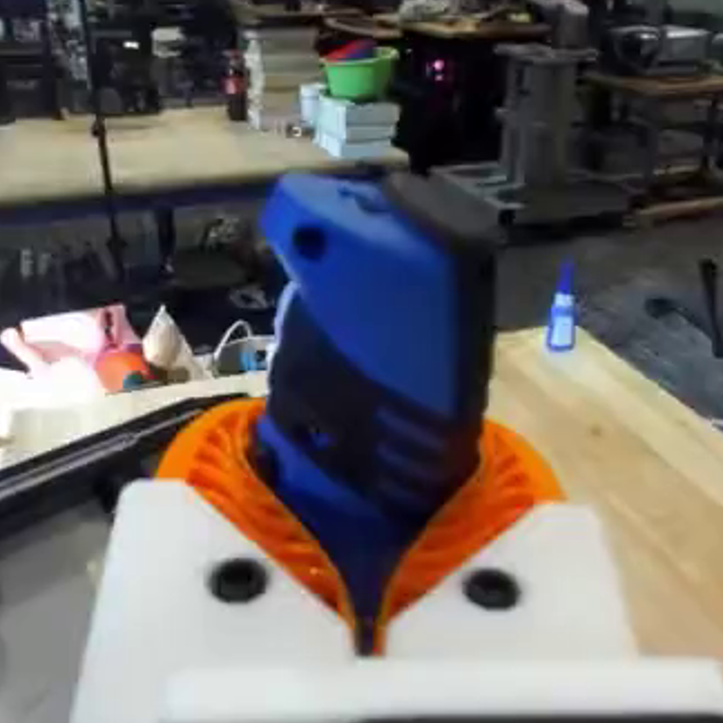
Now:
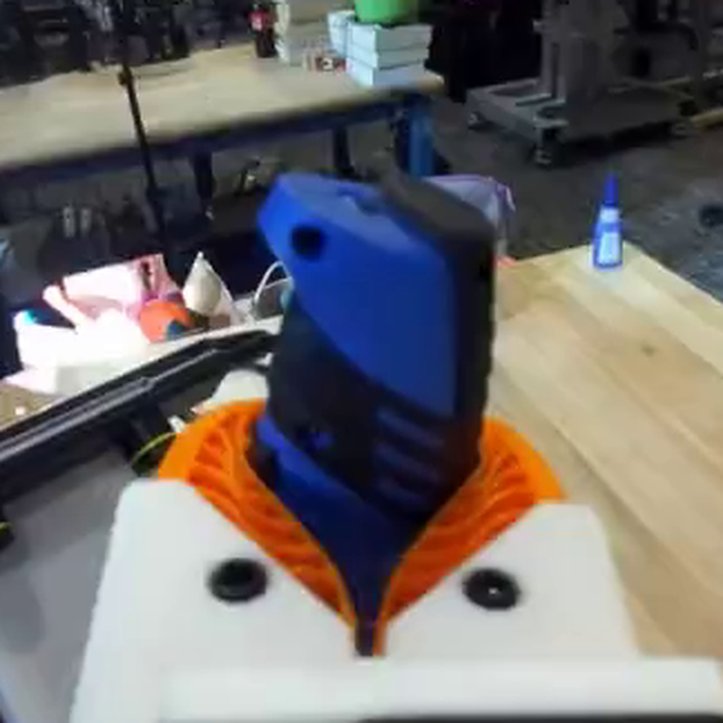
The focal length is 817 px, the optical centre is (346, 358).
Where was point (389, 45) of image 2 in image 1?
[358, 120]
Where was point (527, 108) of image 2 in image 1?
[486, 189]
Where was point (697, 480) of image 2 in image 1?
[638, 562]
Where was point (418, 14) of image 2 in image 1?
[387, 93]
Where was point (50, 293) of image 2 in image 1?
[7, 336]
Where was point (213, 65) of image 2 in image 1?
[184, 124]
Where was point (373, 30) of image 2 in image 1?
[344, 104]
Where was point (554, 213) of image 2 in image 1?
[508, 292]
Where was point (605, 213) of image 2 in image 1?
[560, 298]
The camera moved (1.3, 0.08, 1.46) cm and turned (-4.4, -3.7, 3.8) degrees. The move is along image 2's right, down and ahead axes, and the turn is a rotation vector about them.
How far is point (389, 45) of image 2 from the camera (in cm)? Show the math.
In image 1: (358, 120)
Lens distortion: small
Corrected for the turn = (358, 120) rotated by (4.4, 3.7, -3.8) degrees = (393, 48)
Parallax in x = 393 - 389 = 4 px, too small to triangulate
Estimated depth: about 200.2 cm
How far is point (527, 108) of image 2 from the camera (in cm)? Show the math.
In image 1: (486, 189)
Lens distortion: small
Corrected for the turn = (486, 189) rotated by (4.4, 3.7, -3.8) degrees = (530, 109)
Parallax in x = 530 - 527 = 3 px, too small to triangulate
Estimated depth: about 386.6 cm
